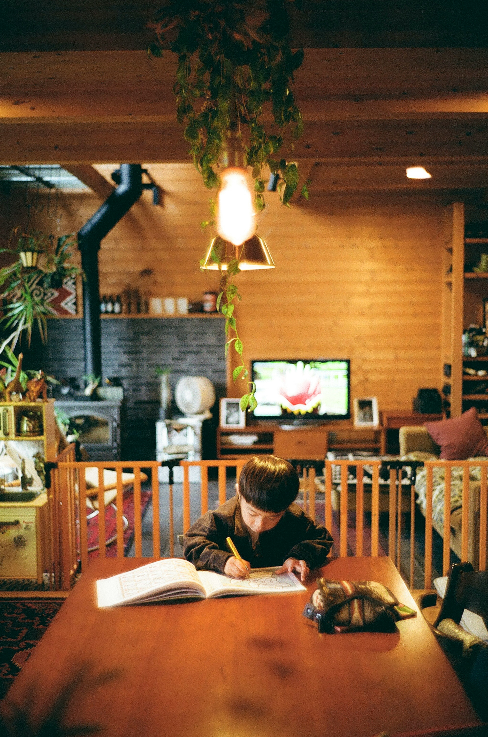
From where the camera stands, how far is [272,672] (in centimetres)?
139

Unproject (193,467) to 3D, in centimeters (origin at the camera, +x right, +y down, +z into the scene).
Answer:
(-55, 107, 643)

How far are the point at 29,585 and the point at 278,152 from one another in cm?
349

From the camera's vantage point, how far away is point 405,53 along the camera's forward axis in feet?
9.85

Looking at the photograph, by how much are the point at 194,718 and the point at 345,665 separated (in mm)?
403

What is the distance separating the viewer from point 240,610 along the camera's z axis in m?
1.70

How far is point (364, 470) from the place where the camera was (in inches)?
203

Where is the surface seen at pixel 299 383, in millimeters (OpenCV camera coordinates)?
(622, 166, 6660)

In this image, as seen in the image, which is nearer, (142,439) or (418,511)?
(418,511)

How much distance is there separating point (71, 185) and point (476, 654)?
20.7ft

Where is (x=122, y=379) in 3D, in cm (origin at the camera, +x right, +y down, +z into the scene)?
(-140, 12, 686)

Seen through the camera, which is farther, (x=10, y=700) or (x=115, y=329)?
(x=115, y=329)

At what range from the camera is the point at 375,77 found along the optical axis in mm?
3086

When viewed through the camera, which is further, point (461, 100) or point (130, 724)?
point (461, 100)

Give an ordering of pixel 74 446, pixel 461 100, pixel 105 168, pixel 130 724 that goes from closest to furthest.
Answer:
pixel 130 724 → pixel 461 100 → pixel 74 446 → pixel 105 168

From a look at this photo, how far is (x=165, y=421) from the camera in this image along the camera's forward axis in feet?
20.5

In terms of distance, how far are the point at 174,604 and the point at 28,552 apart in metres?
2.22

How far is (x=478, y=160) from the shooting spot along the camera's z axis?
16.0 feet

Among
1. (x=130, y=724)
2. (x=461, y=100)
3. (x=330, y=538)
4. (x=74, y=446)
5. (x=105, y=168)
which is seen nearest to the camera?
(x=130, y=724)

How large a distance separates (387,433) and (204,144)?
522 cm

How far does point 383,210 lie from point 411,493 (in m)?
3.68

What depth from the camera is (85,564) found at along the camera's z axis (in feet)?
11.3

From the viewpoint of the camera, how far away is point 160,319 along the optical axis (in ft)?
22.2
